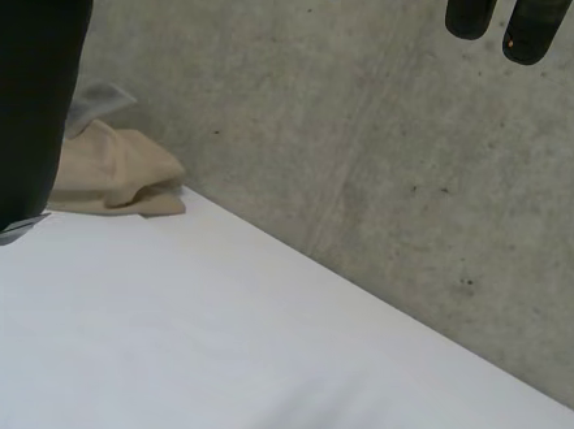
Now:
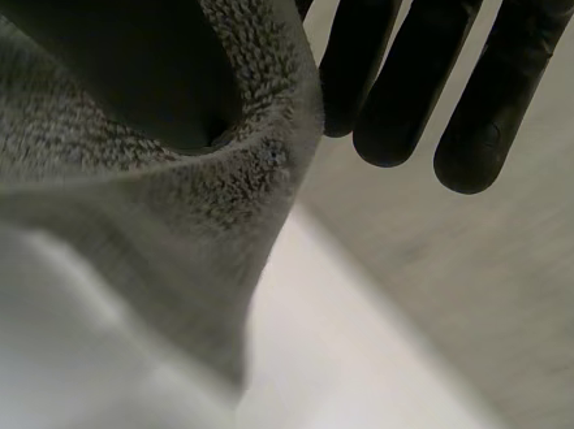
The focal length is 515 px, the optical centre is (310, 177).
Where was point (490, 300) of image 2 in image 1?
[564, 301]
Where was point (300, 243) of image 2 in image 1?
[367, 305]
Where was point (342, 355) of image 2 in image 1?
[454, 396]
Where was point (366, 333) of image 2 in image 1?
[462, 370]
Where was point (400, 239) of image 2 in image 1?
[459, 271]
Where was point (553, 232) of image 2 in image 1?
out of view
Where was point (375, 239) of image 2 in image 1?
[435, 279]
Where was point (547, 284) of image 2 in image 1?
out of view
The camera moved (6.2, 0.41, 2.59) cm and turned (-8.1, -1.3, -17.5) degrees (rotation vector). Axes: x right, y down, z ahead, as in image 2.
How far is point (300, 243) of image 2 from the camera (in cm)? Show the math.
Same point in image 1: (367, 305)
Lens distortion: small
With the camera's turn undone = (367, 305) rotated by (8.1, 1.3, 17.5) degrees = (348, 244)
Disparity in x = 348 - 300 = 48 px
Pixels from centre = 348 - 310 = 38 px
Depth = (focal length × move right - pixels from centre × move ahead) / disparity = (515 × 6.2 - 38 × 2.59) / 48 = (3193 - 98.42) / 48 = 3094.58 / 48 = 64.5 cm
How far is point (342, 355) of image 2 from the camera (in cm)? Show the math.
Same point in image 1: (454, 396)
Lens distortion: small
With the camera's turn undone = (454, 396) rotated by (8.1, 1.3, 17.5) degrees = (400, 349)
Disparity in x = 400 - 342 = 58 px
Pixels from centre = 400 - 310 = 90 px
Depth = (focal length × move right - pixels from centre × move ahead) / disparity = (515 × 6.2 - 90 × 2.59) / 58 = (3193 - 233.1) / 58 = 2959.9 / 58 = 51.0 cm
